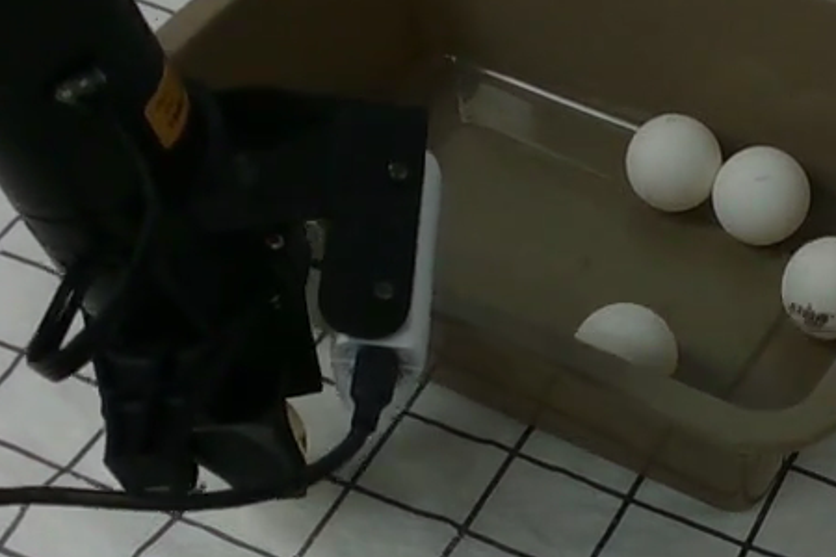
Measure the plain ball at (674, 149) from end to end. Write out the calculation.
Real size: about 4.0 cm
Edge pixels: (674, 114), (674, 210)
Size in the image = 210 - 114 = 96 px
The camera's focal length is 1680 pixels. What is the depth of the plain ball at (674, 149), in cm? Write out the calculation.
Distance from the camera = focal length * real size / size in the image = 1680 * 4.0 / 96 = 70.0 cm
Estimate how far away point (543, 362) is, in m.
0.56
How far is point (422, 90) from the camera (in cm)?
77.1
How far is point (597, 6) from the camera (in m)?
0.72
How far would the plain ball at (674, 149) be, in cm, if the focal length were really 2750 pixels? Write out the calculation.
Distance from the camera = focal length * real size / size in the image = 2750 * 4.0 / 96 = 114.6 cm
